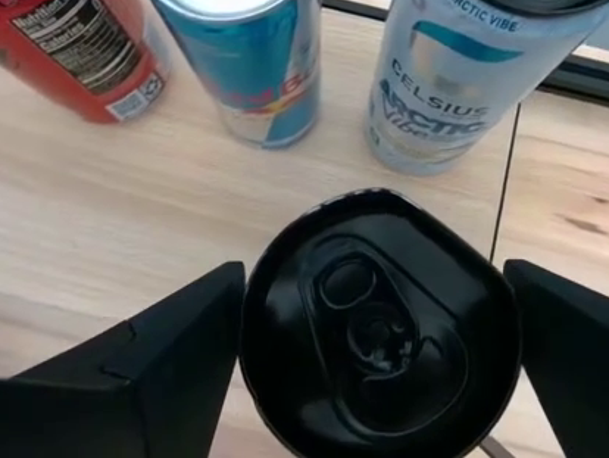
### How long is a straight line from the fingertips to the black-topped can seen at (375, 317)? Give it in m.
0.019 m in a straight line.

